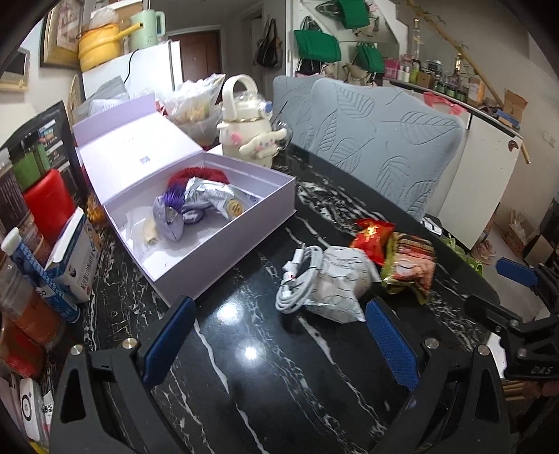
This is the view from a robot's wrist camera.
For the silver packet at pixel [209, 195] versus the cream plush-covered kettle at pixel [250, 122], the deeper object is the cream plush-covered kettle.
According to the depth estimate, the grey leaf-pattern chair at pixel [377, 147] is 44.0 cm from the camera.
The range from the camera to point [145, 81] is 66.1 cm.
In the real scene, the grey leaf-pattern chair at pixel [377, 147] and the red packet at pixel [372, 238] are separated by 31.9 cm, point to point.
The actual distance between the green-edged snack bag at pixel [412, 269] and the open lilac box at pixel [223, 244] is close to 20.2 cm.
